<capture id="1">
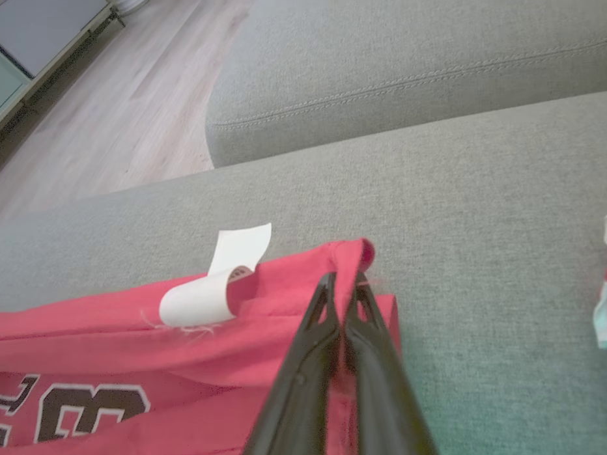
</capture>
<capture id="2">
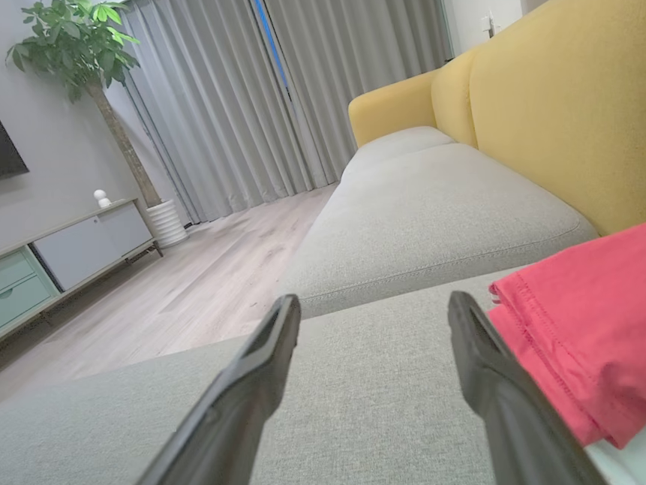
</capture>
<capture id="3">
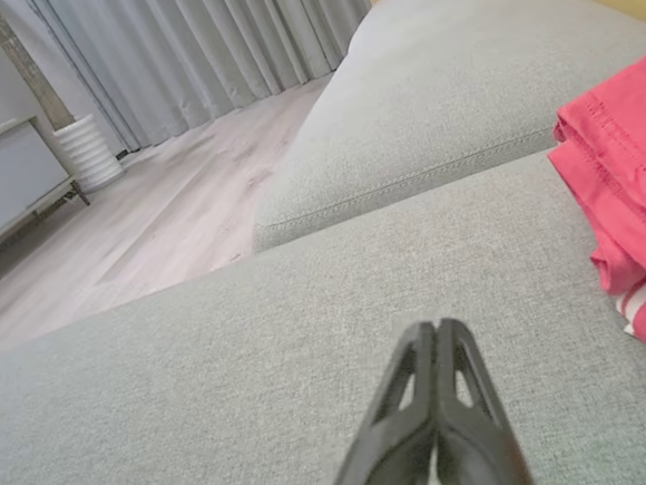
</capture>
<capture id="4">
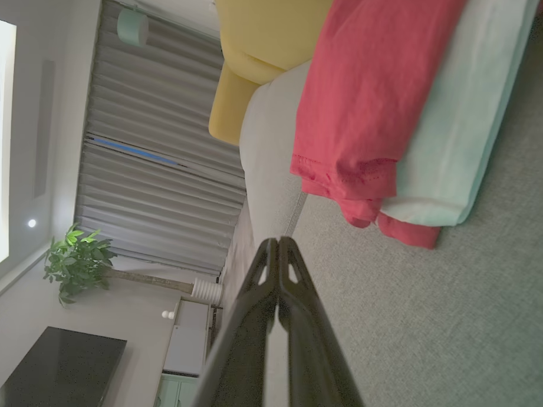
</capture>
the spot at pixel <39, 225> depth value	3.484m
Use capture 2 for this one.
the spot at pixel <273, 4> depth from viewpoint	3.354m
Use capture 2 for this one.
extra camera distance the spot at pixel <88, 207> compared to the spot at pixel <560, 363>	2.857m
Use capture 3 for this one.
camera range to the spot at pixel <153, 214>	2.392m
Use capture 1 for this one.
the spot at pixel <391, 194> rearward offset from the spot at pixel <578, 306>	0.084m
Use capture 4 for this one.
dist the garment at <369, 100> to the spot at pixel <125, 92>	3.805m
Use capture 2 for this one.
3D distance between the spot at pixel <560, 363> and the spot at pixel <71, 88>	3.811m
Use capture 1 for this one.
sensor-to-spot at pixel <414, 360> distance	0.137m
